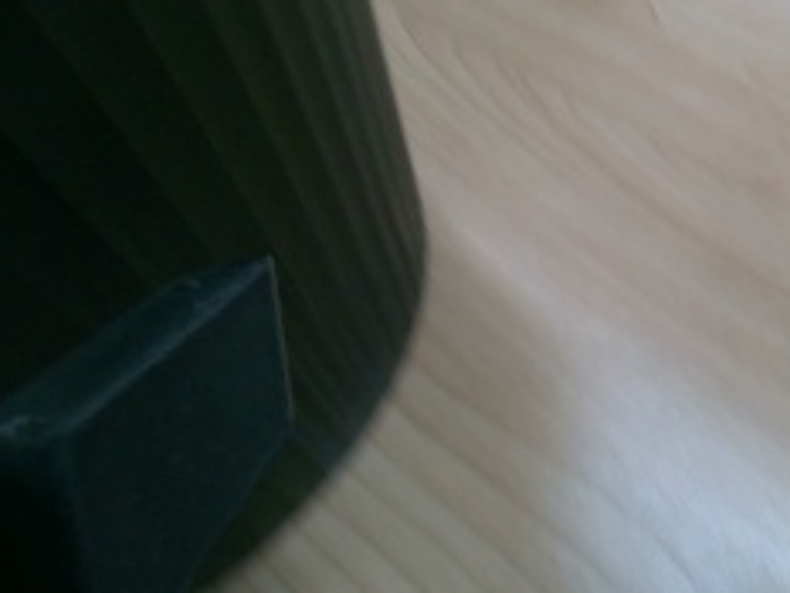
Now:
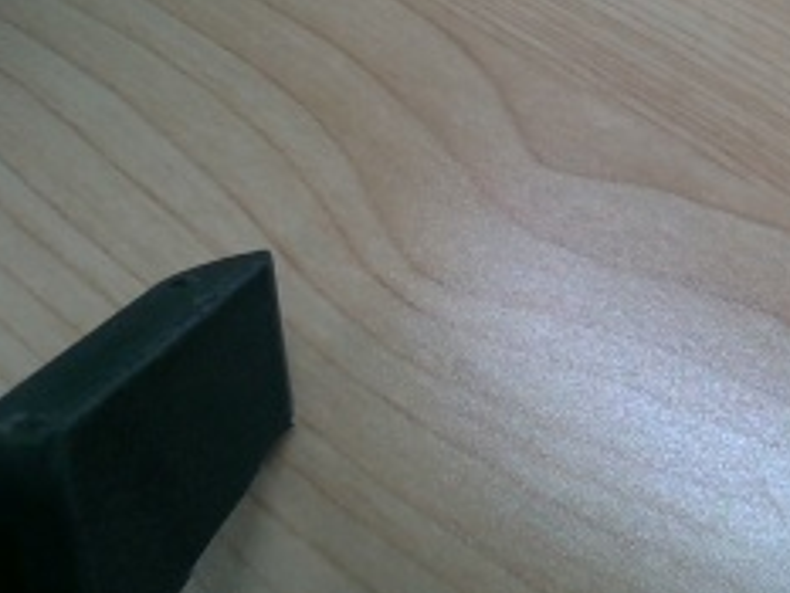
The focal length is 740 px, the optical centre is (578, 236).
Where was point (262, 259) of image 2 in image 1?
on the gripper
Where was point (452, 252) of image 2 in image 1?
out of view
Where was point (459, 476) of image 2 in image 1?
out of view
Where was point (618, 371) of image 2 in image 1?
out of view
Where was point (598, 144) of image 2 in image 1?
out of view
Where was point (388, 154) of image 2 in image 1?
out of view
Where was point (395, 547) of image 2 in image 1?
out of view
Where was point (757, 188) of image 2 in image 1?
out of view
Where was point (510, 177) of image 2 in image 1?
out of view
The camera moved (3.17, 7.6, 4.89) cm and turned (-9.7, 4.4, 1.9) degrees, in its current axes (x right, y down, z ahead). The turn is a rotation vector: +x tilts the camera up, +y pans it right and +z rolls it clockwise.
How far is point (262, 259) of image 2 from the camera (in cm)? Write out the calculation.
In image 1: it moves with the camera, so can't triangulate
Estimated depth ≈ 8.1 cm
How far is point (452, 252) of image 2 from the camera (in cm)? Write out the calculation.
In image 1: out of view, so can't triangulate
Estimated depth ≈ 10.8 cm
